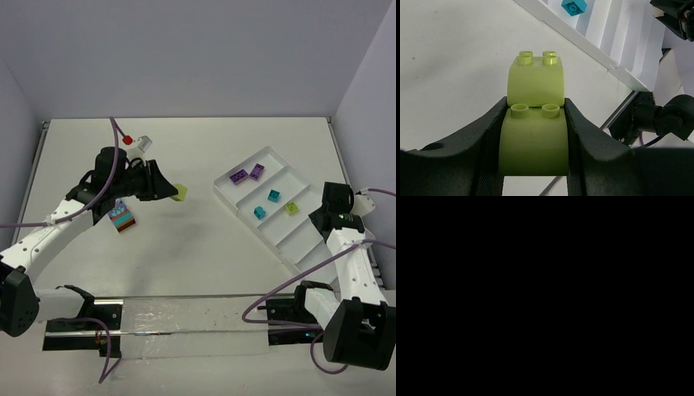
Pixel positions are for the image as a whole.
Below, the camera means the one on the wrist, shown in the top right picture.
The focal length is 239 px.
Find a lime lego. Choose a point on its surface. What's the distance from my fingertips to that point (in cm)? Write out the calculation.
Where the fingertips would meet: at (537, 101), depth ~ 14.9 cm
Lime lego: at (535, 80), depth ~ 13.2 cm
Forward = object depth - fingertip depth = 13.2 - 14.9 = -1.7 cm
Right of the fingertips ~ 0.0 cm
Down from the fingertips ~ -1.3 cm
Total distance = sqrt(forward**2 + right**2 + down**2) = sqrt((-1.7)**2 + 0.0**2 + (-1.3)**2) = 2.1 cm
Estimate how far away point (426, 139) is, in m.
0.28
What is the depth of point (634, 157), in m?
0.04
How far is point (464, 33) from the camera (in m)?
0.32
